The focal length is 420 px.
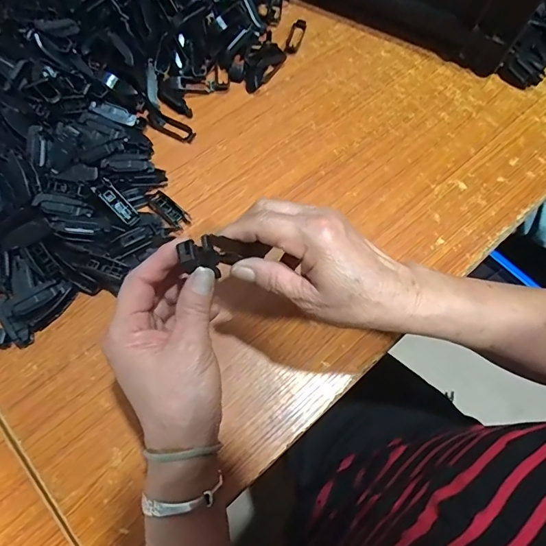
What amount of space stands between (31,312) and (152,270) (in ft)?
0.54

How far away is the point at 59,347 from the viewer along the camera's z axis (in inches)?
14.87

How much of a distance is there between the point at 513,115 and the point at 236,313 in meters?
0.41

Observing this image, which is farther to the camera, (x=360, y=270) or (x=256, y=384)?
(x=256, y=384)

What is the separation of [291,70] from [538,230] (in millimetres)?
477

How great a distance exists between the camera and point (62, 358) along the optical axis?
37.3 cm

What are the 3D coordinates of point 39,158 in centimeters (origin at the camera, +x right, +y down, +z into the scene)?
(-22.2, -10.8, 39.4)

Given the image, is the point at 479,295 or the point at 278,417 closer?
the point at 479,295

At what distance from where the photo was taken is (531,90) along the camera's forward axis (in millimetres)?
508

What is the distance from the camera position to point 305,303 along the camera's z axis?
0.906ft

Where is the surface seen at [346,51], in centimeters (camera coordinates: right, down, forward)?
(9.2, -28.0, 52.6)

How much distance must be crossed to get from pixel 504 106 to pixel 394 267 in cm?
35.3

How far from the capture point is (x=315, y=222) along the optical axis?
0.26 meters

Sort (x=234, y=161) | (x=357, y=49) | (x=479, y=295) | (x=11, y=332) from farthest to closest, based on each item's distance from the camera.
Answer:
(x=357, y=49)
(x=234, y=161)
(x=11, y=332)
(x=479, y=295)

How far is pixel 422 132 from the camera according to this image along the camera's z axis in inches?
18.99

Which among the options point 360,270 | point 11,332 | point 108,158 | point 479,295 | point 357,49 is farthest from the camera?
point 357,49

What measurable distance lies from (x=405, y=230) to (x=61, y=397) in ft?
1.20

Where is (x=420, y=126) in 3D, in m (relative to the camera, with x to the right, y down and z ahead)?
(0.173, -0.171, 0.486)

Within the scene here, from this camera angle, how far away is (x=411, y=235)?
0.44 meters

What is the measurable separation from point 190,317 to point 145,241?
0.14m

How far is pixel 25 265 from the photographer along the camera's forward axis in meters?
0.38

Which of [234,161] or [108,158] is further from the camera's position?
[234,161]

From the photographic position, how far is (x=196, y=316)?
27.7cm
